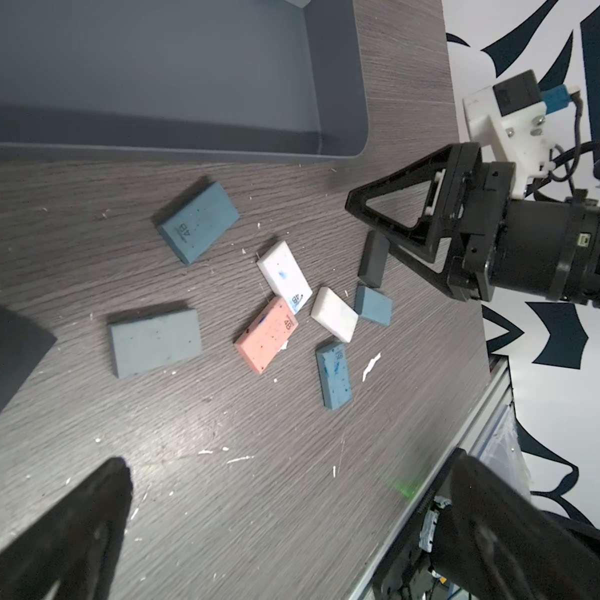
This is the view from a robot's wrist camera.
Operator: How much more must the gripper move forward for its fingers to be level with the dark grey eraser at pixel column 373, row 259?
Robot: roughly 23.0cm
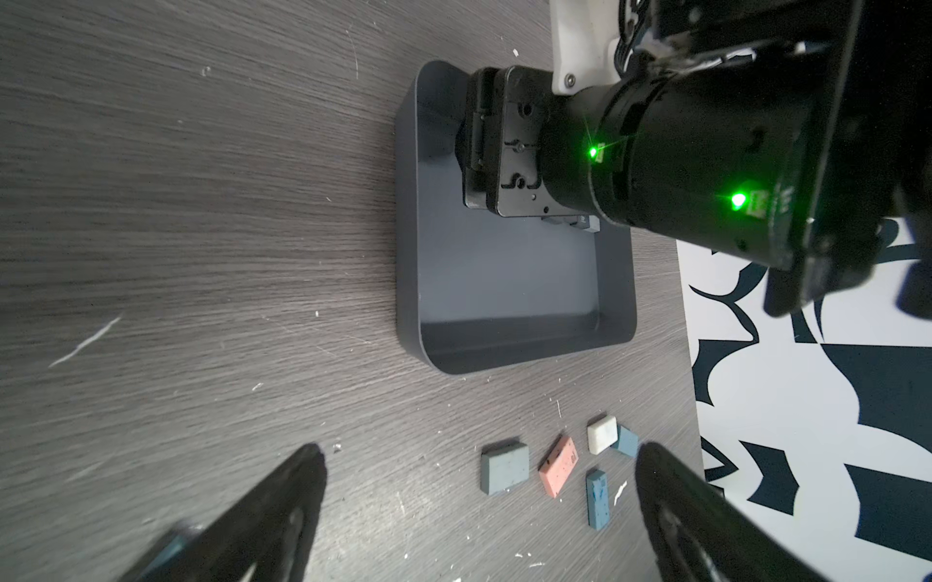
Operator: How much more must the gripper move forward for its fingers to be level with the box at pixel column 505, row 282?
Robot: roughly 19.0cm
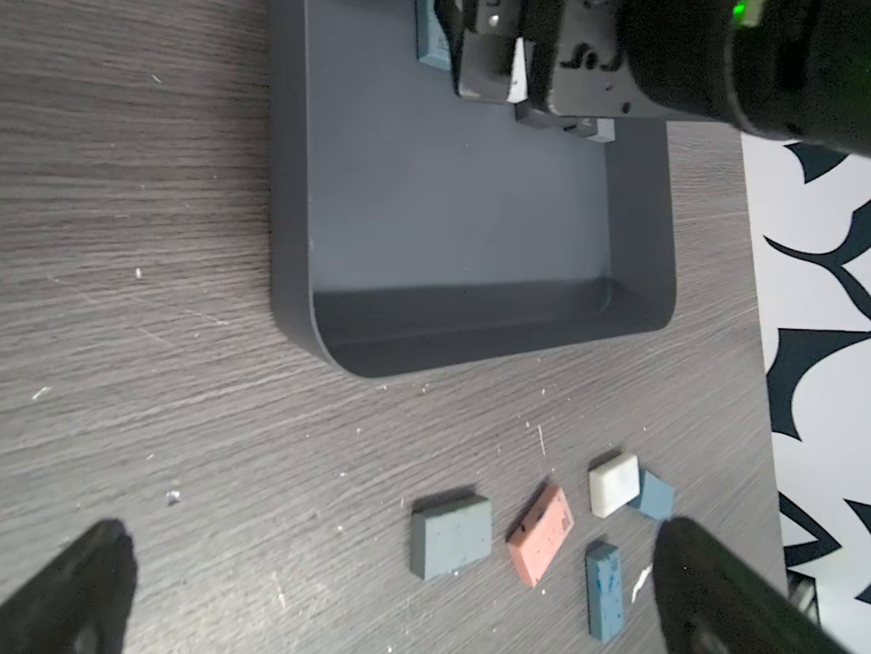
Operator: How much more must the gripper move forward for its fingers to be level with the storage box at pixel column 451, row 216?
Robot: roughly 19.3cm
